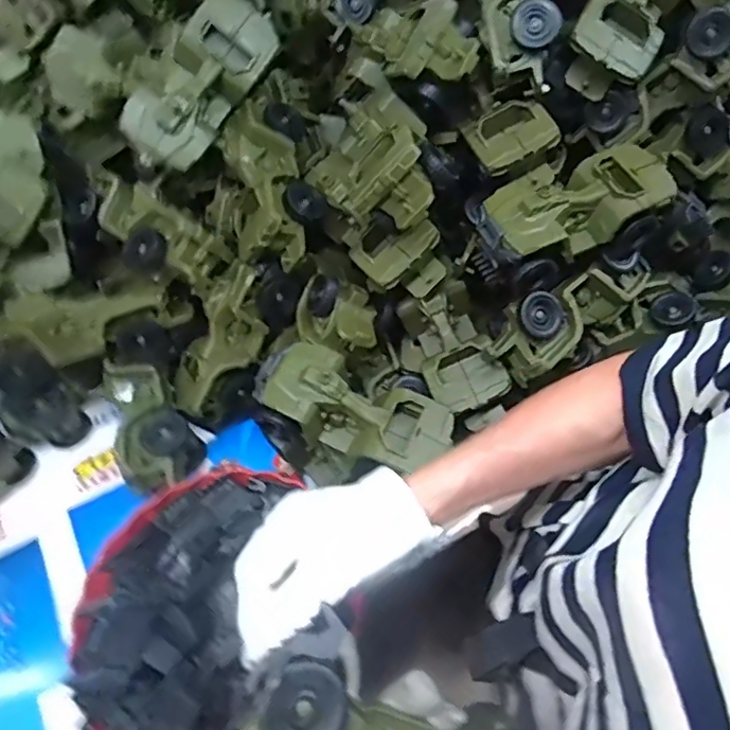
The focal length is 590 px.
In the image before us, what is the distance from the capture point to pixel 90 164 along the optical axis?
0.697 meters

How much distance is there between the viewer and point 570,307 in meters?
0.540

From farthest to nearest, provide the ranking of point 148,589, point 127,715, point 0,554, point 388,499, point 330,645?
point 0,554
point 148,589
point 127,715
point 388,499
point 330,645

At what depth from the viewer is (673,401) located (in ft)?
1.119

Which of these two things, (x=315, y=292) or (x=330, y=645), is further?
(x=315, y=292)

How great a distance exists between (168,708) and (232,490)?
0.583ft

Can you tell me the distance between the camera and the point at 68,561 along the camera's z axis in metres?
0.648

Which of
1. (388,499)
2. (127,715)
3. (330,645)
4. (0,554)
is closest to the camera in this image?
(330,645)

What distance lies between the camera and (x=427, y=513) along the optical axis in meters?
0.369

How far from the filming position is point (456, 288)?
61.8cm

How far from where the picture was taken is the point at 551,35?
0.486 m

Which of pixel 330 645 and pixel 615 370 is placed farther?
pixel 615 370

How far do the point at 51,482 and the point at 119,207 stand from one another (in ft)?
0.979

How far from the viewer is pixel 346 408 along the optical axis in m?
0.549

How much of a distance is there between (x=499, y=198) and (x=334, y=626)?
363 millimetres

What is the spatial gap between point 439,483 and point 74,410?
0.460m

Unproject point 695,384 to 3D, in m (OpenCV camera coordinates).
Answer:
(0.189, 0.011, 0.320)

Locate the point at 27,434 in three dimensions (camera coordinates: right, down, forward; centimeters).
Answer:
(-34.4, 6.9, 66.6)

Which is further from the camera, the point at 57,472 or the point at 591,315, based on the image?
the point at 57,472

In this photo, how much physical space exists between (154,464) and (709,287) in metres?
0.619

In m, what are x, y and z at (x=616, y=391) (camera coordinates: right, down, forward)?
(0.172, 0.018, 0.389)

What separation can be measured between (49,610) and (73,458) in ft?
0.488

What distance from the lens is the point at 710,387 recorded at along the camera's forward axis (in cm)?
28.6
